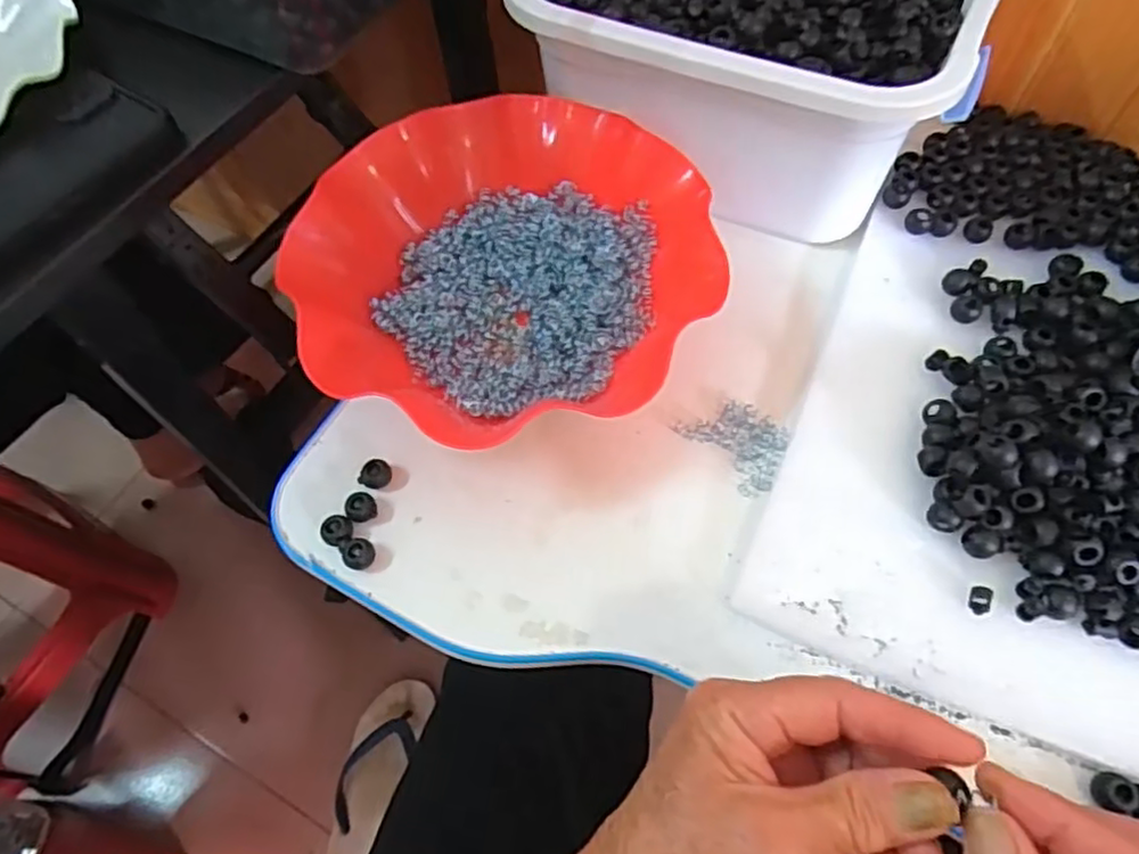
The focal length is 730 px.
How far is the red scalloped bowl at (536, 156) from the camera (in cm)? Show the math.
Opposite edges: (274, 272), (729, 272)
True span ~ 25.4 cm
Span in the image = 729 - 274 = 455 px
Distance from the camera = focal length * true span / span in the image = 730 * 25.4 / 455 = 40.8 cm
